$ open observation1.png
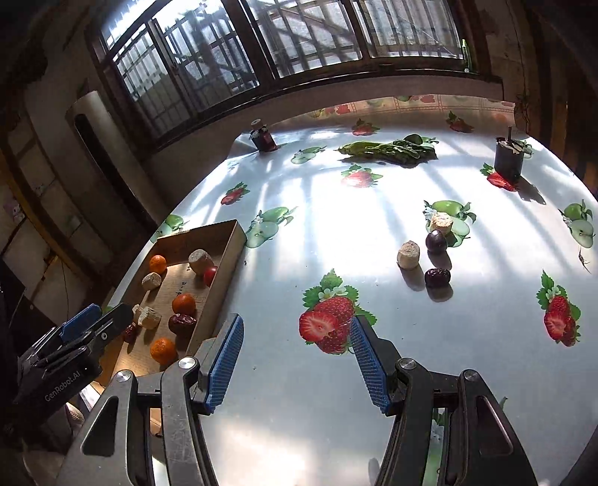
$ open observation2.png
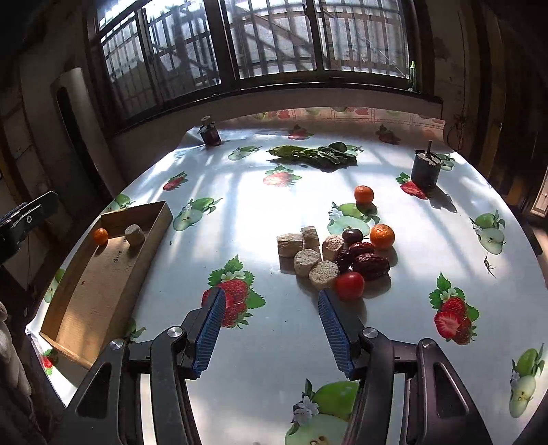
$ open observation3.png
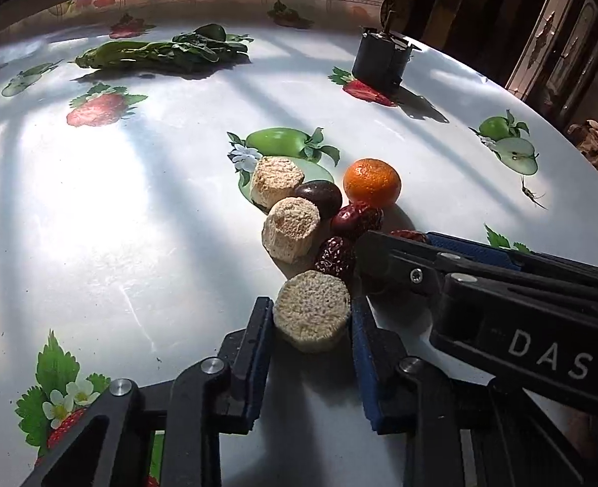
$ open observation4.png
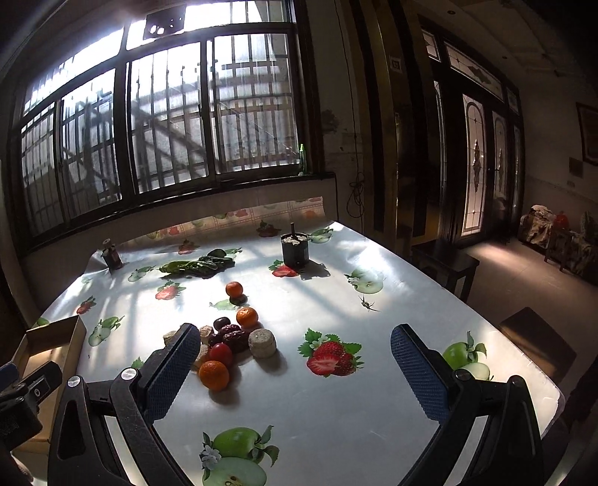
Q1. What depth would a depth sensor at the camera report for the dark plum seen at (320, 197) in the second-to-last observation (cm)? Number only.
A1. 15.2

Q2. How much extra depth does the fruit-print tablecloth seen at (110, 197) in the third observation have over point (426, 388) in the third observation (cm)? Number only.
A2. 8.2

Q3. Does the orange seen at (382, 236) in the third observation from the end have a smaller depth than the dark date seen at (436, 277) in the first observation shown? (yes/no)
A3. No.

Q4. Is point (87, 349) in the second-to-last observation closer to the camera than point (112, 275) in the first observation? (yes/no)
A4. Yes.

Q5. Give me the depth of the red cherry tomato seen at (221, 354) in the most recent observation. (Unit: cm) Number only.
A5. 24.6

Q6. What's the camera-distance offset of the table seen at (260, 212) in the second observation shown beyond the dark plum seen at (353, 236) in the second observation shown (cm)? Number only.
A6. 8.5

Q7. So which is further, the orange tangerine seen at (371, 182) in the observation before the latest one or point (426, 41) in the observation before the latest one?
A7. point (426, 41) in the observation before the latest one

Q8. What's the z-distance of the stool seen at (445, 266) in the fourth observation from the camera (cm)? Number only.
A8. 103.8

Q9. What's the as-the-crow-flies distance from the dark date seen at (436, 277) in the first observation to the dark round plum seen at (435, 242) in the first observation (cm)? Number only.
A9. 4.2

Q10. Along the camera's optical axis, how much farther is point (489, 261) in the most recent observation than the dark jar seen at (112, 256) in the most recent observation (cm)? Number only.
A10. 124.9

